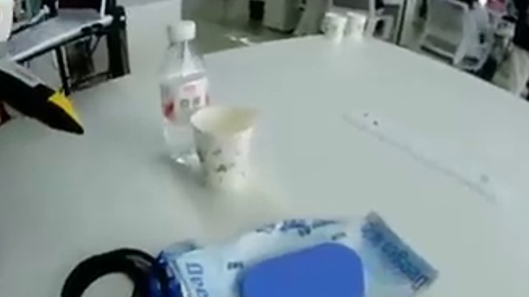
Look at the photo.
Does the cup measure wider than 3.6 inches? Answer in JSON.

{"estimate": false}

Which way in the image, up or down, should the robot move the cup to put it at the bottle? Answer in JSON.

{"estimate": "up"}

